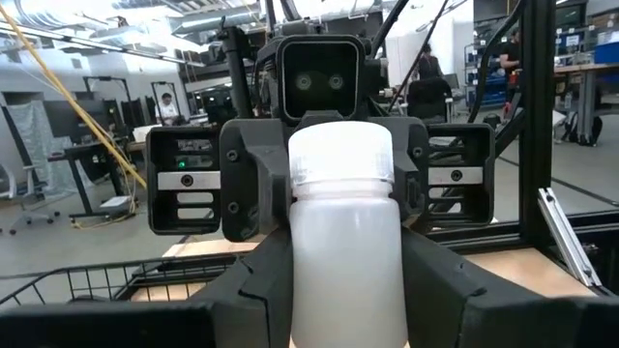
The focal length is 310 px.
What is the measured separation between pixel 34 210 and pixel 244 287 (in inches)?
221.37

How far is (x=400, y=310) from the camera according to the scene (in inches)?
3.46

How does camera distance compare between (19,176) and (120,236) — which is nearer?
(120,236)

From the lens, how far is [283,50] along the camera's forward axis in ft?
0.584

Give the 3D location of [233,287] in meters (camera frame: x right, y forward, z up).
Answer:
(-0.016, 0.062, -0.022)

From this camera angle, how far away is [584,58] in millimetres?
3754

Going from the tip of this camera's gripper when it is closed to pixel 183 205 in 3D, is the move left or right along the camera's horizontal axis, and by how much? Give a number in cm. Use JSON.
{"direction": "left", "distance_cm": 8.3}

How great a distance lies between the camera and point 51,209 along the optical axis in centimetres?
421.8

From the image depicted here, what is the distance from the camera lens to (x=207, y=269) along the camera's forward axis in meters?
0.600

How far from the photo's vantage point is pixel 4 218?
4029mm

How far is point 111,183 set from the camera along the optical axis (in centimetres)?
455.6

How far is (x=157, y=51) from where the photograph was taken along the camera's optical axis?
5.113 meters

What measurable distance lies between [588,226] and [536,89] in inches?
10.59

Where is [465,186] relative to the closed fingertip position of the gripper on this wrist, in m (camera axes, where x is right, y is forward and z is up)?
(0.080, 0.073, 0.014)

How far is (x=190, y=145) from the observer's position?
182mm

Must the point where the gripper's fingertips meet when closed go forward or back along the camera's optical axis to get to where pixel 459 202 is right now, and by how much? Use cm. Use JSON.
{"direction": "forward", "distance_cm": 7.6}

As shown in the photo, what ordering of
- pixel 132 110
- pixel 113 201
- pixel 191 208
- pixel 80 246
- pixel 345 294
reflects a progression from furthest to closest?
pixel 132 110 > pixel 113 201 > pixel 80 246 > pixel 191 208 > pixel 345 294

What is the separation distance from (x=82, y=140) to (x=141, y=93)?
61.89 inches

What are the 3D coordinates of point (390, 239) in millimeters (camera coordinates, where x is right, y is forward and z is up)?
(23, 90, -18)

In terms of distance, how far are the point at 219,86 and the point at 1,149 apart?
9.942 ft

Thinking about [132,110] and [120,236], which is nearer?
[120,236]

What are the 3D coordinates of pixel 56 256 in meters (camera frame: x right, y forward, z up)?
(-2.391, 2.898, -0.744)

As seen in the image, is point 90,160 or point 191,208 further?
point 90,160

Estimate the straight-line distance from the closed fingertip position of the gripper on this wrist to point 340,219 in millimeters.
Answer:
21

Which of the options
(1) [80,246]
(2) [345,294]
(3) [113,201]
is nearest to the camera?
(2) [345,294]

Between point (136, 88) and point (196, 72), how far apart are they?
996mm

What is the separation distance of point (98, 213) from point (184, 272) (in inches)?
154.89
